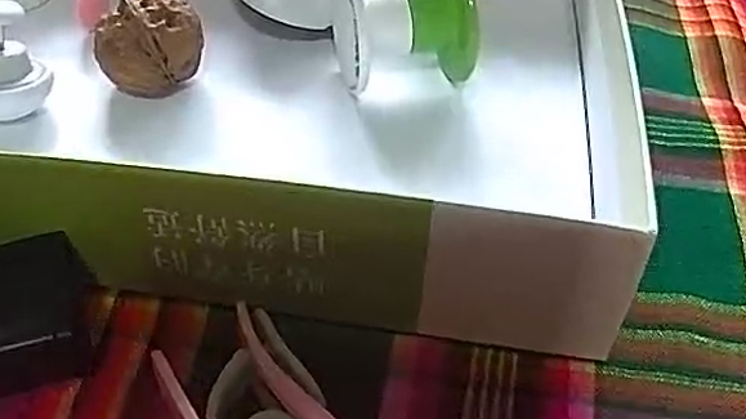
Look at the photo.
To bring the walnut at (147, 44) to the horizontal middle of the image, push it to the right.
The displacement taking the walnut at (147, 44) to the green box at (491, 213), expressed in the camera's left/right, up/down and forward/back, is 66 mm to the right, 49 mm down and 67 mm back.
